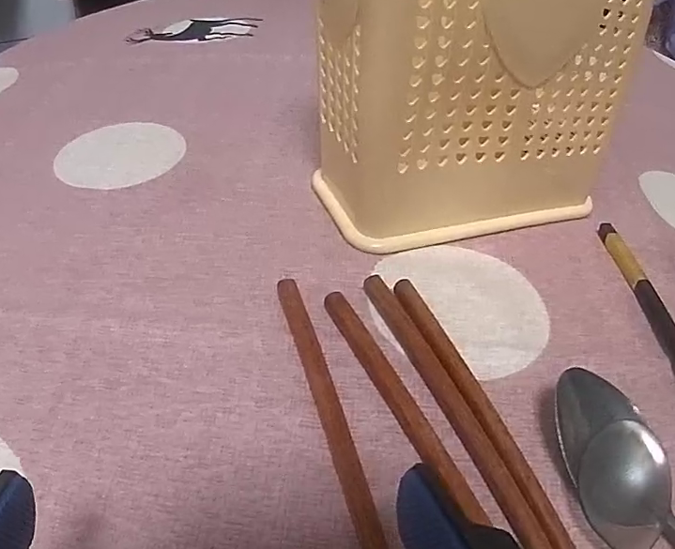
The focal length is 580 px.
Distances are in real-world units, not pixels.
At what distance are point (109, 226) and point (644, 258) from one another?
0.801 ft

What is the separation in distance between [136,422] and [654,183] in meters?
0.301

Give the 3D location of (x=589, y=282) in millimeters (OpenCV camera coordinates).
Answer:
(108, 2, 228)

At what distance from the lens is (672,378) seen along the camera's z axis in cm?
19.3

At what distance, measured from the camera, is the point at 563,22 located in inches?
7.27

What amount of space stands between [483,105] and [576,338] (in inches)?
3.60

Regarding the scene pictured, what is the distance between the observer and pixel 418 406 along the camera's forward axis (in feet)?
0.568

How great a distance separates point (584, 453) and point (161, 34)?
1.378 ft

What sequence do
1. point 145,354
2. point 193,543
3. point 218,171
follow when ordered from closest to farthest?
point 193,543, point 145,354, point 218,171

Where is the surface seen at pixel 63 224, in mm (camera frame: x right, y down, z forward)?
(-119, -24, 233)

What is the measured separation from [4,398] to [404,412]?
13.0 cm

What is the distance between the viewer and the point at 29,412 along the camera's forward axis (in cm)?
16.1

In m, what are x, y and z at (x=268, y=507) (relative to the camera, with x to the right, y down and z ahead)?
(-0.017, 0.063, 0.148)

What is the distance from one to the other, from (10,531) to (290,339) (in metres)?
0.121

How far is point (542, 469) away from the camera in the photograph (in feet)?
0.535

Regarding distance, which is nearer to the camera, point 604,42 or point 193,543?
point 193,543

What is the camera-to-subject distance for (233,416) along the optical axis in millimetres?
169

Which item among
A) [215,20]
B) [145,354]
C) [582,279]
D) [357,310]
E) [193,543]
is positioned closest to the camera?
[193,543]

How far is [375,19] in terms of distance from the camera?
0.553 ft

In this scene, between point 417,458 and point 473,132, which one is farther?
point 473,132

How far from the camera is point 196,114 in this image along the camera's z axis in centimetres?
31.4

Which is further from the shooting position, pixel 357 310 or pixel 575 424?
pixel 357 310

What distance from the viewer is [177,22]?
1.458ft
